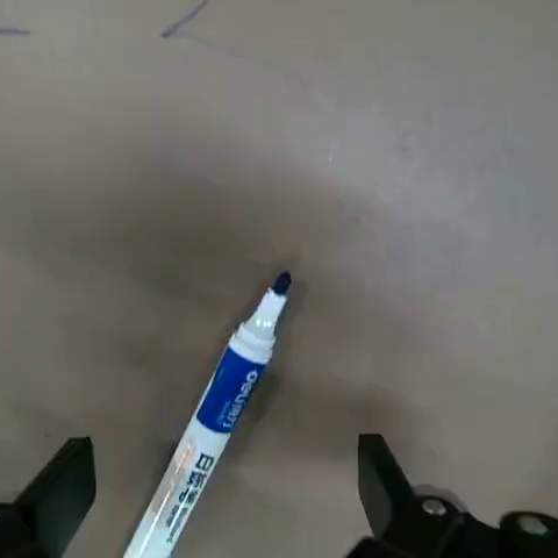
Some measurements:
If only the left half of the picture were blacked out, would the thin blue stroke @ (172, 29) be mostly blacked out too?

Yes.

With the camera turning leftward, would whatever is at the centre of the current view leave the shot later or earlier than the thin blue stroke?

Earlier.

